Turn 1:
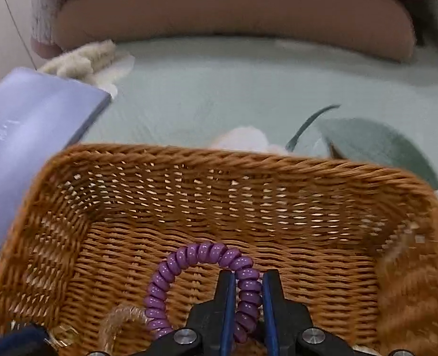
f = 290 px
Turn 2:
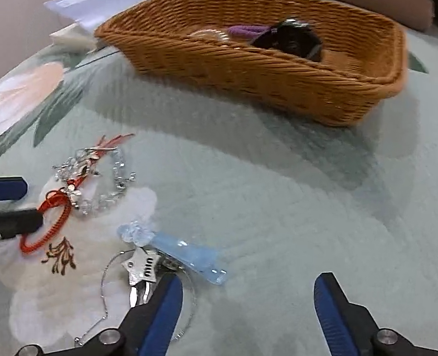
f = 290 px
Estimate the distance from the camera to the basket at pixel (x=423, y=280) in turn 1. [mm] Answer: 137 mm
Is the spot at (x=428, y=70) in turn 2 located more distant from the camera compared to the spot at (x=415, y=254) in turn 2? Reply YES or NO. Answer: YES
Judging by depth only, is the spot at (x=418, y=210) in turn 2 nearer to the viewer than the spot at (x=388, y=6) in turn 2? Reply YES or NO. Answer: YES
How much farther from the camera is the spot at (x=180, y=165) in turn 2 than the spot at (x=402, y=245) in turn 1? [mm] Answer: 45 mm
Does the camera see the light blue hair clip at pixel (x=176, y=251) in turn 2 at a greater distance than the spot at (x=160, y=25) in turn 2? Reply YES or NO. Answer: NO
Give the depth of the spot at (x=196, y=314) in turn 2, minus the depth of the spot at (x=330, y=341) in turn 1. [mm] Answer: 72 mm
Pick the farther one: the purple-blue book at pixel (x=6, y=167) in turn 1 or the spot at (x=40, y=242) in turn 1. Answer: The purple-blue book at pixel (x=6, y=167) in turn 1
